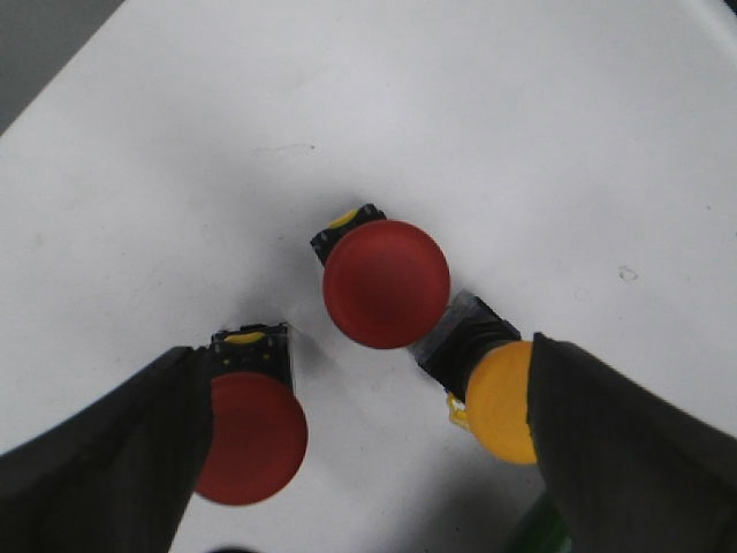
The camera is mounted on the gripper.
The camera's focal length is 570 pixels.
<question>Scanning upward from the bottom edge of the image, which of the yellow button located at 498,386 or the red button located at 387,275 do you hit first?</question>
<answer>the yellow button</answer>
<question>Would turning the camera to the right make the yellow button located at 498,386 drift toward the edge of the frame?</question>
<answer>no</answer>
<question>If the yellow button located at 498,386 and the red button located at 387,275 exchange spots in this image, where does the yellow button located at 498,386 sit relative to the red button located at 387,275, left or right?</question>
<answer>left</answer>
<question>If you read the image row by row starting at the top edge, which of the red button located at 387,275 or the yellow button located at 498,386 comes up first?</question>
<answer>the red button</answer>
